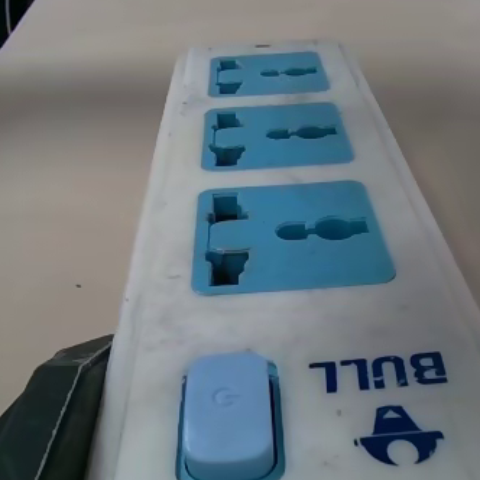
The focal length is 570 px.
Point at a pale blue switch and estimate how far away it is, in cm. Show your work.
Position in the image: (226, 420)
Edge pixels: (182, 417), (272, 417)
Size in pixels = 272 − 182 = 90 px
True size ≈ 1.1 cm
Depth = focal length × true size / size in pixels = 570 × 1.1 / 90 = 7.0 cm
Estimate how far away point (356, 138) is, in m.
0.125
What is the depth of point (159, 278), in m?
0.090
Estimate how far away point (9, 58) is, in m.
0.295
